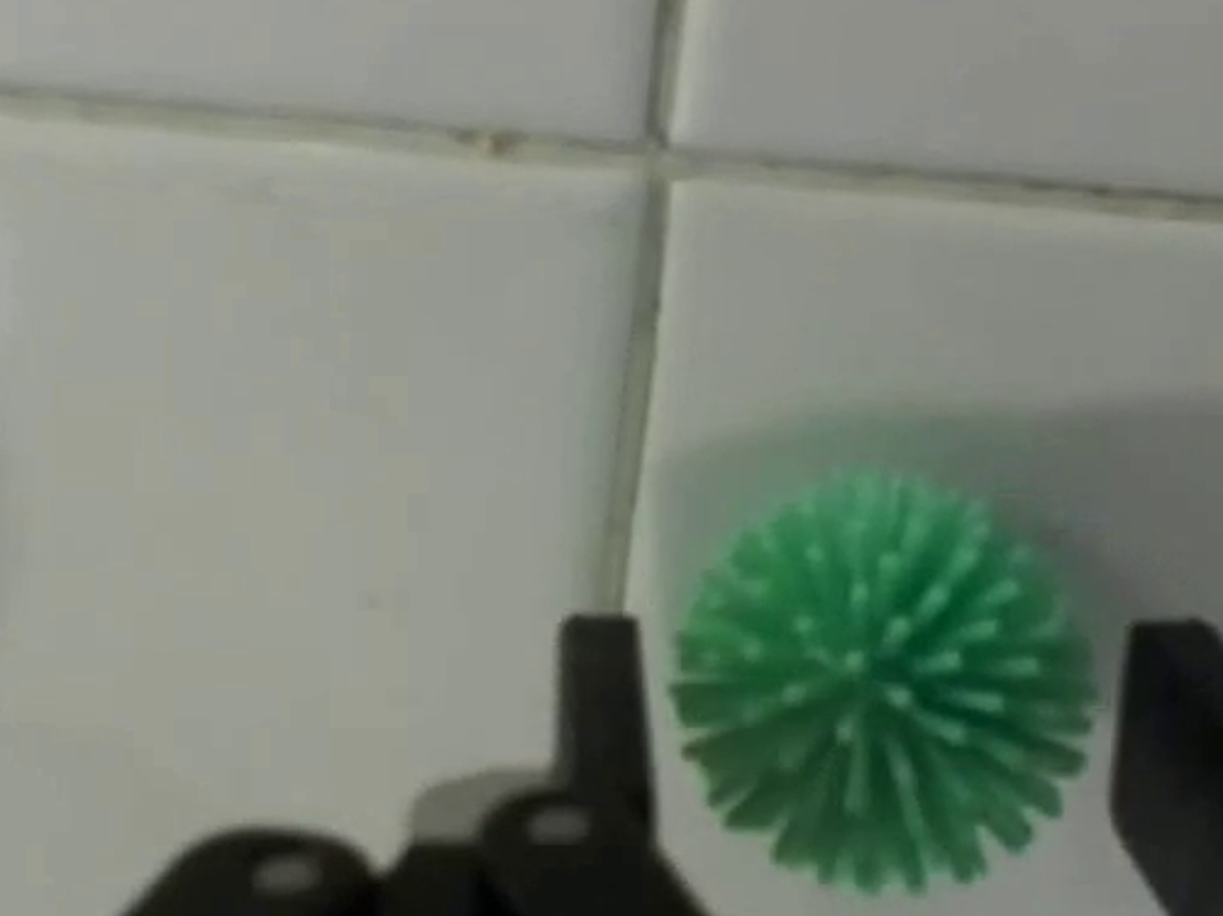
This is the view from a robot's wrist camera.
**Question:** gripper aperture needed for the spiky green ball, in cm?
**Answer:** 4.0

